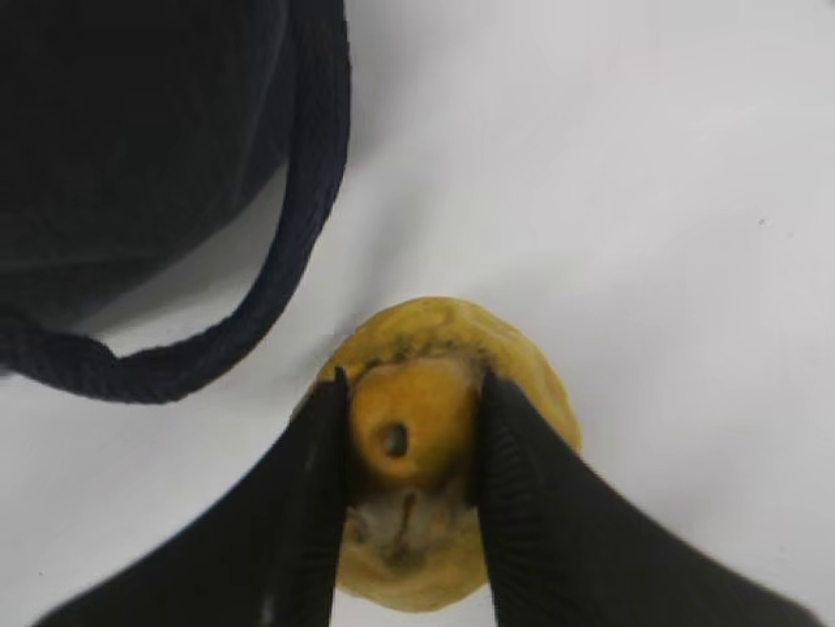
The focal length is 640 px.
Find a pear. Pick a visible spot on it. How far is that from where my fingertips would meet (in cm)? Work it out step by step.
Where the fingertips would meet: pixel (414, 423), depth ~ 12.1 cm
Pear: pixel (431, 524), depth ~ 10.7 cm
Forward = object depth - fingertip depth = 10.7 - 12.1 = -1.4 cm
Right of the fingertips ~ 0.3 cm
Down from the fingertips ~ 1.4 cm
Straight-line distance = sqrt(forward**2 + right**2 + down**2) = sqrt((-1.4)**2 + 0.3**2 + 1.4**2) = 2.0 cm
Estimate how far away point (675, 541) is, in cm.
7.1
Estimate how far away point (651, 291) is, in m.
0.268
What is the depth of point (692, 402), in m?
0.252
